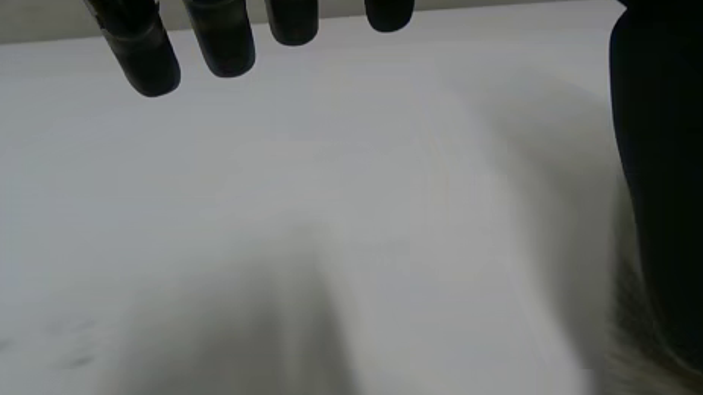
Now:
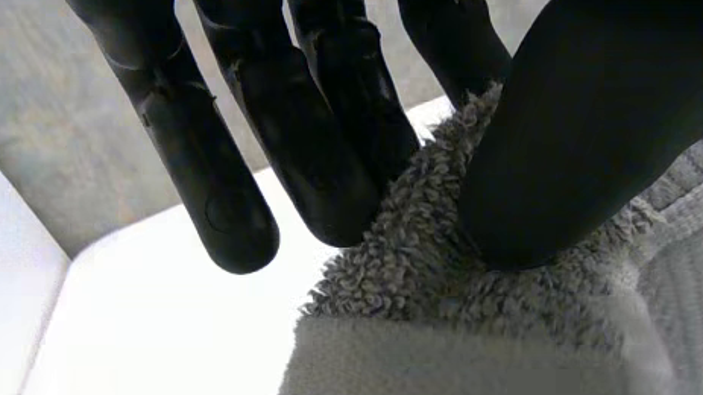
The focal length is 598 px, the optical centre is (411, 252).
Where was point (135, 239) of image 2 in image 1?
out of view
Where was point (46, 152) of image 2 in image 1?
out of view
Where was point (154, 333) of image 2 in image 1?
out of view
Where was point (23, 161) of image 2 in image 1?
out of view
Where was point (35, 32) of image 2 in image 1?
out of view
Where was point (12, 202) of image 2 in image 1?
out of view
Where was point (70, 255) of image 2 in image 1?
out of view
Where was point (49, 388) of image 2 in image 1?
out of view
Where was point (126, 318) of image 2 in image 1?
out of view
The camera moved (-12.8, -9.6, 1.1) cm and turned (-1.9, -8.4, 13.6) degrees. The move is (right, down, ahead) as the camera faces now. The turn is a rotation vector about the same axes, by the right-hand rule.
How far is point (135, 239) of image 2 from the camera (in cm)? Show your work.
Match in image 1: out of view, so can't triangulate
Depth ≈ 67.7 cm
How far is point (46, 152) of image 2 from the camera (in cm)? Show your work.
Match in image 1: out of view, so can't triangulate
Depth ≈ 64.9 cm
